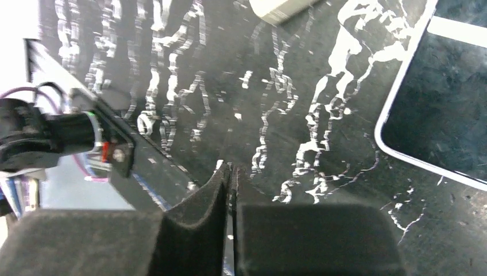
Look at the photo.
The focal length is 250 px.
* **the phone near x=442, y=109 horizontal side vs hand:** right
